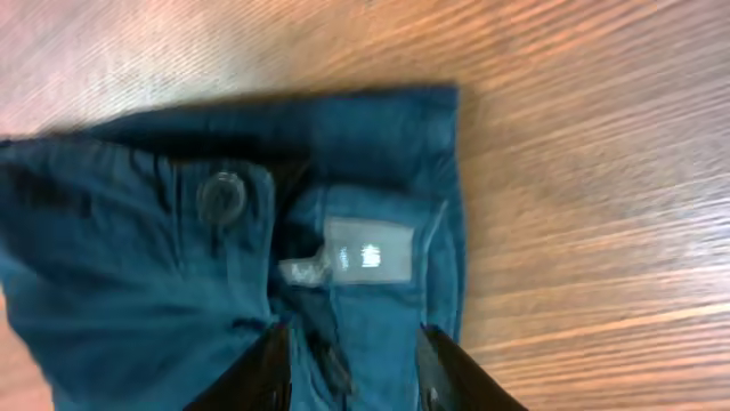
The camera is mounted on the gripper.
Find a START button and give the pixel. no START button visible
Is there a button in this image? yes
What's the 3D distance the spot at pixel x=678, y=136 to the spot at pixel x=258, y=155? ~17.3 centimeters
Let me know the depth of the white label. ~16.7 centimeters
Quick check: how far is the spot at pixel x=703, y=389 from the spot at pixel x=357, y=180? ~18.4 centimeters
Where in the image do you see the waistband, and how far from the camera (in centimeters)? x=376, y=331, 18.0 centimeters
